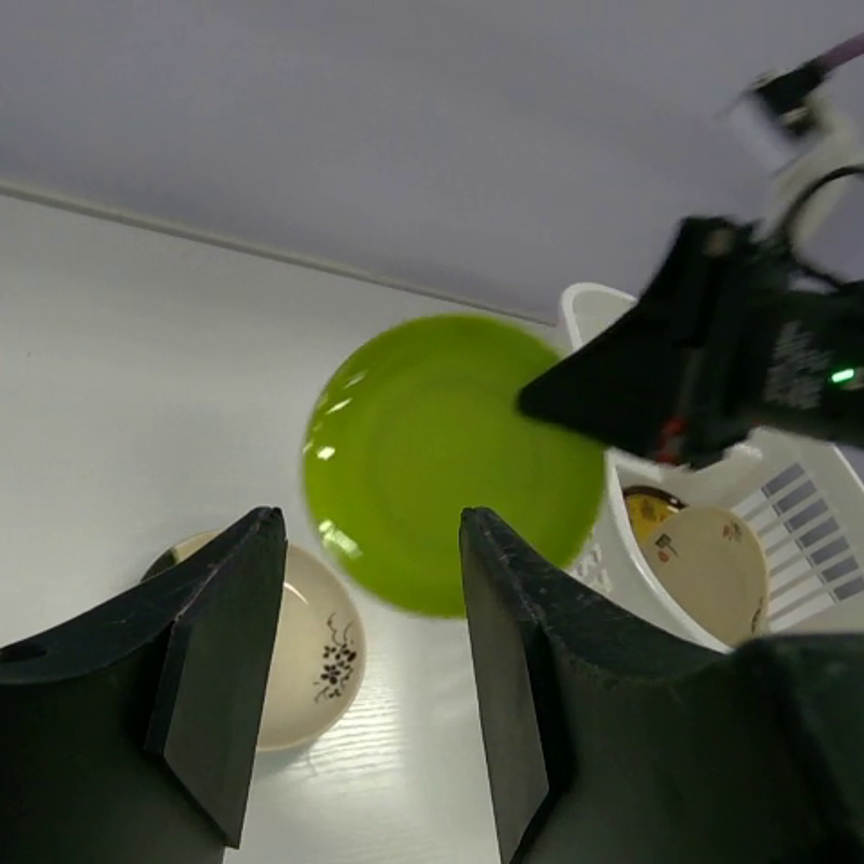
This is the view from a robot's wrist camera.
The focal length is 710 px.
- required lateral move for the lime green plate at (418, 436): right
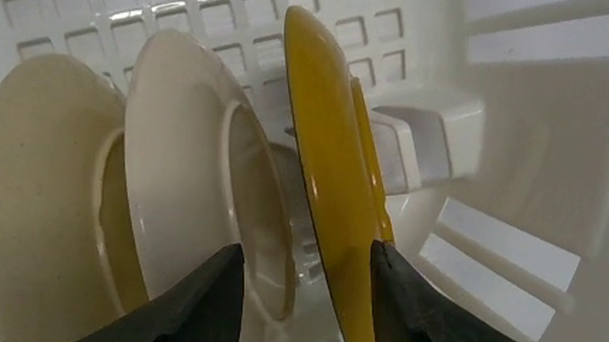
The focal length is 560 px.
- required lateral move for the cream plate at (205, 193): left
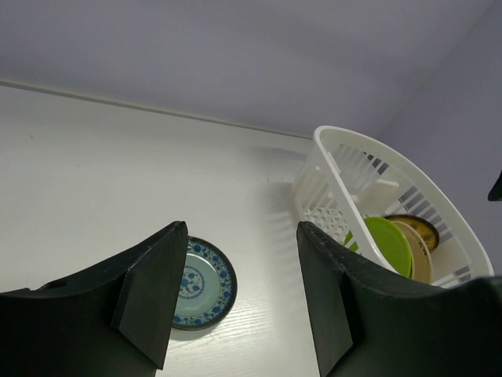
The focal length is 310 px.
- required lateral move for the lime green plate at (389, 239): right
